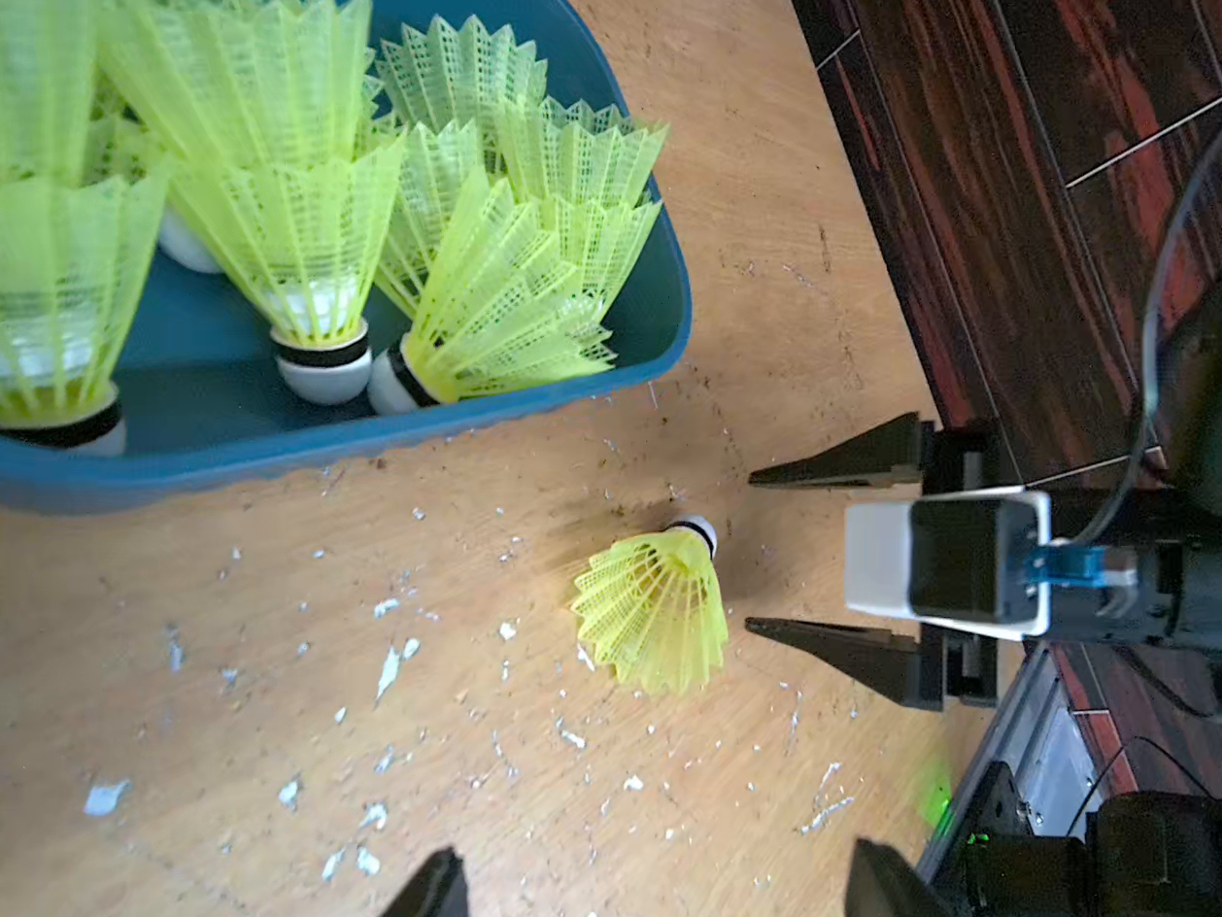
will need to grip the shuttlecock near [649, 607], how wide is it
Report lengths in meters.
0.06 meters.

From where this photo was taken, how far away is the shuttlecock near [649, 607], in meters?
0.30 meters.

